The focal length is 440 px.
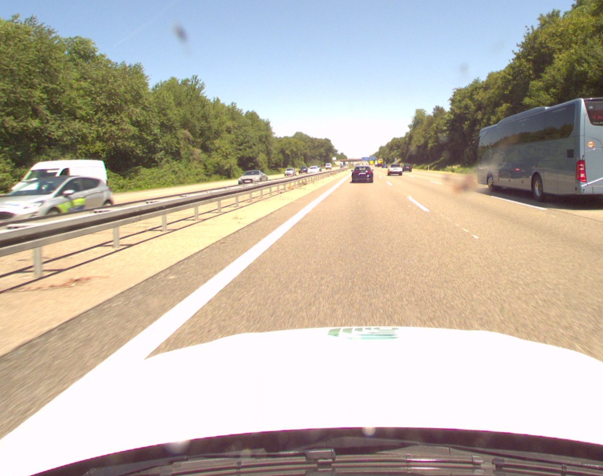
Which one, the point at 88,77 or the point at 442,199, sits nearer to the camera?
the point at 442,199

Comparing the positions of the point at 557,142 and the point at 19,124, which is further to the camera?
the point at 19,124

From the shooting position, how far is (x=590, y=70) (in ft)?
90.6

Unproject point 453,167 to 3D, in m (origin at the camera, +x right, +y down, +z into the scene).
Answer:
(24.81, -11.16, 67.61)

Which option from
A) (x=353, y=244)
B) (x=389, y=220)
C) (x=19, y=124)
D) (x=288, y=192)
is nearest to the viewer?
(x=353, y=244)

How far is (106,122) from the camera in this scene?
53.6 m

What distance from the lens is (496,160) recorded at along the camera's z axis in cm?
2017

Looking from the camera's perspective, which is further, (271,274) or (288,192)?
(288,192)

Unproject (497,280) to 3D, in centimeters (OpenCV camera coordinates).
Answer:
(250, 53, 546)

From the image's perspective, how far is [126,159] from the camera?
2271 inches

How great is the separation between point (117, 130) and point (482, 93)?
2012 inches

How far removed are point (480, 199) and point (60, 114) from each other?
42.7 m

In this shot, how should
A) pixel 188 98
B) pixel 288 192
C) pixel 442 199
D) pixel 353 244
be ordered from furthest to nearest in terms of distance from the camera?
1. pixel 188 98
2. pixel 288 192
3. pixel 442 199
4. pixel 353 244

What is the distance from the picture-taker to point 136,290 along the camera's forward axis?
5719mm

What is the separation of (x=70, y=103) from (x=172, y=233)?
148 ft

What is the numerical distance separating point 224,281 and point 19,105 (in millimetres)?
42356

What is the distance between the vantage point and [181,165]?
6652 cm

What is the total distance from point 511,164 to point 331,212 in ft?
31.4

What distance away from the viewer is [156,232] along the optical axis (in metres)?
10.6

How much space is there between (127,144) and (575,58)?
1834 inches

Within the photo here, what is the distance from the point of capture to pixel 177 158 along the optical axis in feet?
230

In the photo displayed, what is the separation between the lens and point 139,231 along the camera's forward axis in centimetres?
1089

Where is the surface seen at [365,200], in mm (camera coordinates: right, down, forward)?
(2638, -1505, 17435)
